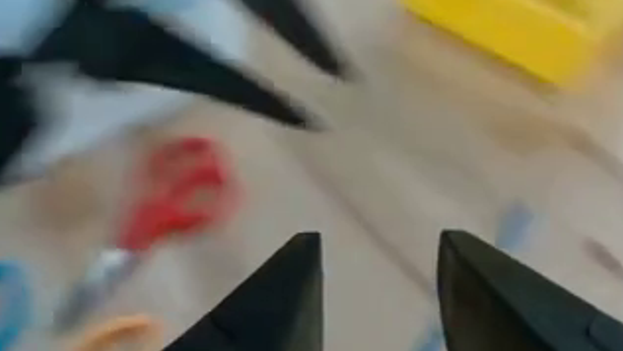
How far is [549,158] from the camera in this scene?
0.320 metres

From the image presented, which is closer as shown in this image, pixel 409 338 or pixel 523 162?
pixel 409 338

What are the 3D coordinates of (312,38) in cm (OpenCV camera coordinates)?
(0.1, -4.9, 22.9)

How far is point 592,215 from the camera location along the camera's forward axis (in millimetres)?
295

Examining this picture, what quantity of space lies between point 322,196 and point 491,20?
132 mm

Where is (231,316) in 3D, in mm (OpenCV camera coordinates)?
(-9, 16, 76)

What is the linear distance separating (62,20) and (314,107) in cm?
19.5

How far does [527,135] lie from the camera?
332mm

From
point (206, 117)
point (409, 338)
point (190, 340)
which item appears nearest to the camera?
point (190, 340)

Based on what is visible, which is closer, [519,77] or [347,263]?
[347,263]

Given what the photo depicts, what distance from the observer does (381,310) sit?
0.934 ft

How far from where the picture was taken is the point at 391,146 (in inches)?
13.56

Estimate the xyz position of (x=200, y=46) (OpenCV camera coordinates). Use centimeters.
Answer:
(-3.6, -4.3, 21.2)

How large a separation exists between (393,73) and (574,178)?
123 mm

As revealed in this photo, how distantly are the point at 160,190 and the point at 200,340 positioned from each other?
0.947 feet

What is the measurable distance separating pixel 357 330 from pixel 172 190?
130 millimetres

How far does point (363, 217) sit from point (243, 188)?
6.8 centimetres

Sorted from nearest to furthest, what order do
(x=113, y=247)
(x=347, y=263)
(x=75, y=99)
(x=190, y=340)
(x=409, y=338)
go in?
(x=190, y=340), (x=409, y=338), (x=347, y=263), (x=113, y=247), (x=75, y=99)

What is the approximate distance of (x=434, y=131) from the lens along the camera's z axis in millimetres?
345

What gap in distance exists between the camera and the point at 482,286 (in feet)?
0.298

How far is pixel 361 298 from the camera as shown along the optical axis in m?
0.290

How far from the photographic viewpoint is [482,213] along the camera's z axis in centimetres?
30.7

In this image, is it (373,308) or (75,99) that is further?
(75,99)
